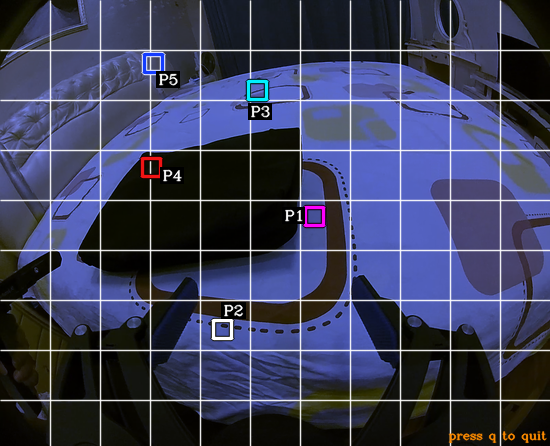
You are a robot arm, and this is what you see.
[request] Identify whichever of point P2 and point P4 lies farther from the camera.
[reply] Point P4 is the farther one.
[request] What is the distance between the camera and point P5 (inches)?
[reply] Roughly 43.5 inches from the viewpoint.
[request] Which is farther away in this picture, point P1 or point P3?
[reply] Looks like point P3.
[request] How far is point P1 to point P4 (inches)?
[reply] They're about 10.3 inches apart.
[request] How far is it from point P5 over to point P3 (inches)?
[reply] I'd say 48.8 inches.
